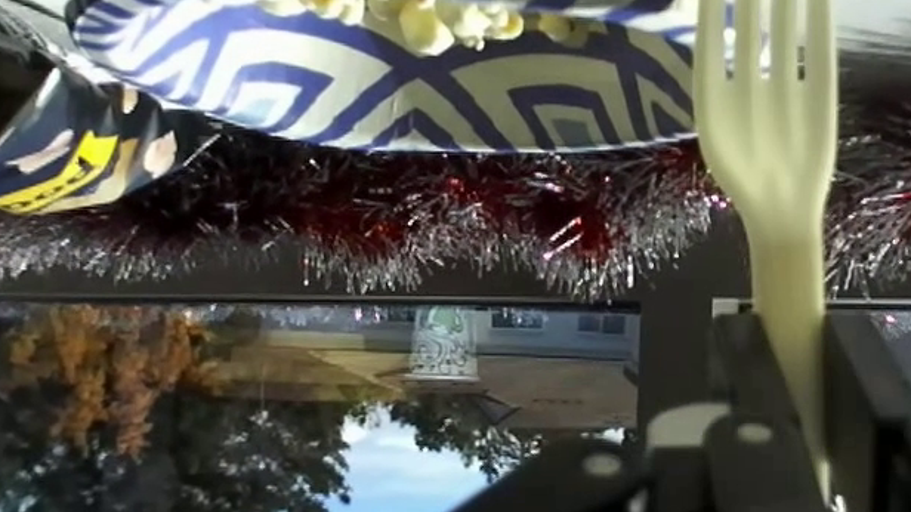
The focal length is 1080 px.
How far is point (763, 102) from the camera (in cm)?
16.8
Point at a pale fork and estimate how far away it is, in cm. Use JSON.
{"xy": [774, 135], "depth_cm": 16.7}
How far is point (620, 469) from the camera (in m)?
0.12
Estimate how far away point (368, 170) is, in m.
0.47
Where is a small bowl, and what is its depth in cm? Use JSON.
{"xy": [374, 101], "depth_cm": 27.8}
